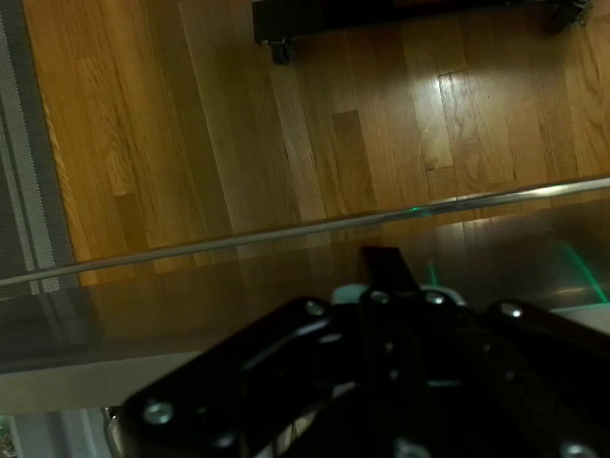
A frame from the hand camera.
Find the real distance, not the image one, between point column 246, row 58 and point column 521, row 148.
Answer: Approximately 60.9 centimetres.
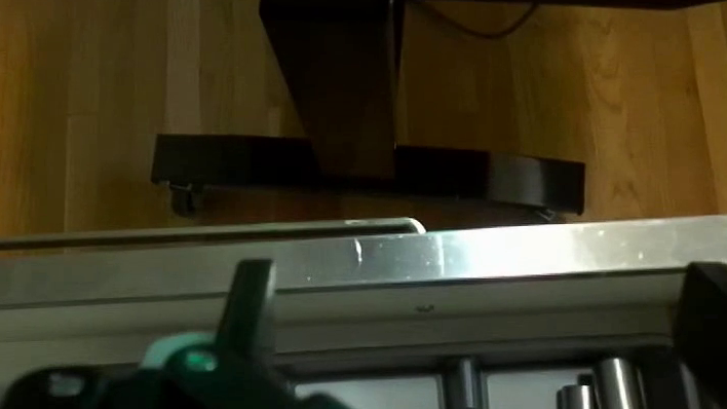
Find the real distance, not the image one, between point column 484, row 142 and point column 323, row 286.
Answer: Approximately 96.0 centimetres.
